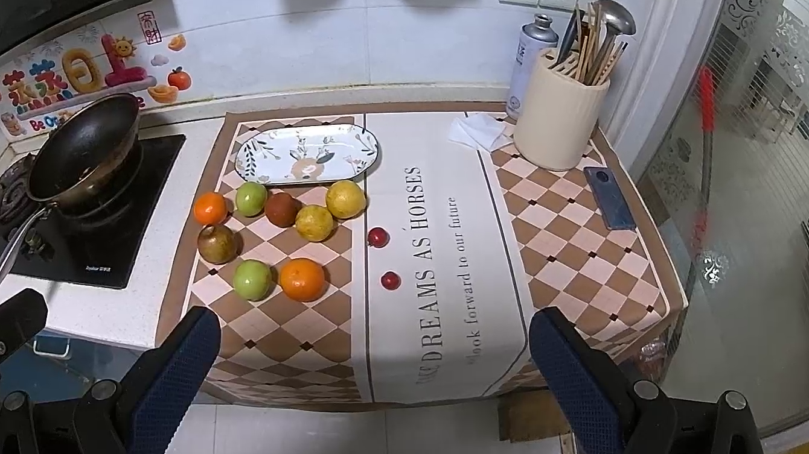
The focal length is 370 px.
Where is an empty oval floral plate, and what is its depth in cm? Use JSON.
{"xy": [308, 154], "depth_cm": 71.4}
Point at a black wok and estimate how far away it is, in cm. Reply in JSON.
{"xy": [84, 146], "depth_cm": 66.2}
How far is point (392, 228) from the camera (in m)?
0.60
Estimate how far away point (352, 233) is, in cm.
59.8
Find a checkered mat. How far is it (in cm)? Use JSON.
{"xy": [281, 336], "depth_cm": 48.7}
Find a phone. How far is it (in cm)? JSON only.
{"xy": [610, 198], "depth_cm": 62.0}
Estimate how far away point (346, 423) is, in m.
1.05
